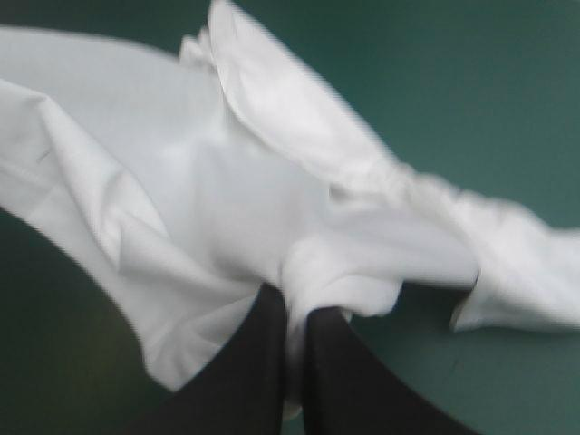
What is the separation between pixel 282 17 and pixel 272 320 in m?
0.418

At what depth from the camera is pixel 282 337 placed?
9.5 centimetres

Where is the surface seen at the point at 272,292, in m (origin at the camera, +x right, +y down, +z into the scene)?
(-0.004, 0.024, 0.110)

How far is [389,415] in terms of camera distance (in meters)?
0.064

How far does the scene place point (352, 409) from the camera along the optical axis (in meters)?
0.065

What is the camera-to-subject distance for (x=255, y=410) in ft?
0.212

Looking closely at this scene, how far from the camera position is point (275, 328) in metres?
0.093

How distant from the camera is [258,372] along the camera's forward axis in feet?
0.251

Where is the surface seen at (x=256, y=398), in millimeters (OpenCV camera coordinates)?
(-5, 31, 68)

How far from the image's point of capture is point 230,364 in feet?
0.259

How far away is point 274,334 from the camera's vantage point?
3.56 inches

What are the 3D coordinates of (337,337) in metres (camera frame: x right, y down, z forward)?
(0.010, 0.028, 0.089)

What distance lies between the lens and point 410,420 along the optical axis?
62 mm
